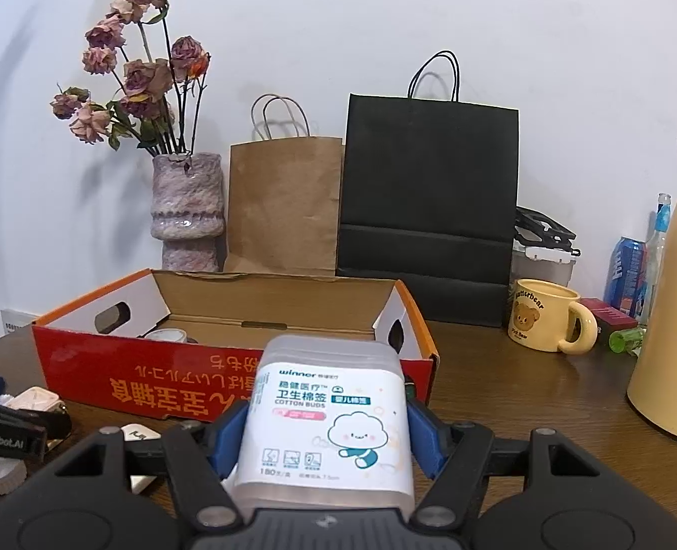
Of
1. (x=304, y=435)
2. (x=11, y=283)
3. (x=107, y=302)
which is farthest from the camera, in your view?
(x=11, y=283)

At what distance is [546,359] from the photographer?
1.345 ft

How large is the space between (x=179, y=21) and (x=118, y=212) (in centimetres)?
46.2

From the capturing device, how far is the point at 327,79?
612 mm

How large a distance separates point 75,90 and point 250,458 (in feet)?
2.599

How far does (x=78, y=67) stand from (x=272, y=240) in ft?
2.512

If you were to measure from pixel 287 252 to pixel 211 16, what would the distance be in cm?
54.8

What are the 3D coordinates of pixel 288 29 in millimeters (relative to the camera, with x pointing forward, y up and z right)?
(602, 479, -90)

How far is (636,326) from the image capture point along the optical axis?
0.481 metres

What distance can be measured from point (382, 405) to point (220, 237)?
2.027 ft

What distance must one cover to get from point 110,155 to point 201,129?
261mm

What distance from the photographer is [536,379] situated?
0.357 meters

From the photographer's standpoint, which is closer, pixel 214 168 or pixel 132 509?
pixel 132 509

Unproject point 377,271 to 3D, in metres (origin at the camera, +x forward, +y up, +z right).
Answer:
(0.547, 0.005, 0.058)

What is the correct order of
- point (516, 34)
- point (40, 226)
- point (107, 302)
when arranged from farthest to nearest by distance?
point (40, 226), point (516, 34), point (107, 302)

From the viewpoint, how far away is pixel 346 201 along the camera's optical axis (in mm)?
541

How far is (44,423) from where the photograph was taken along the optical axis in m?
0.160

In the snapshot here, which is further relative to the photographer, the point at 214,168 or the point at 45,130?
the point at 45,130

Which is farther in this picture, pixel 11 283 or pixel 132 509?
pixel 11 283

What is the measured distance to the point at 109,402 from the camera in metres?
0.251

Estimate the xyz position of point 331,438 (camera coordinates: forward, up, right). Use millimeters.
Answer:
(108, -50, -2)

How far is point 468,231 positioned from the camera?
1.681 ft

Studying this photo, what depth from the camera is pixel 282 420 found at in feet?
0.370
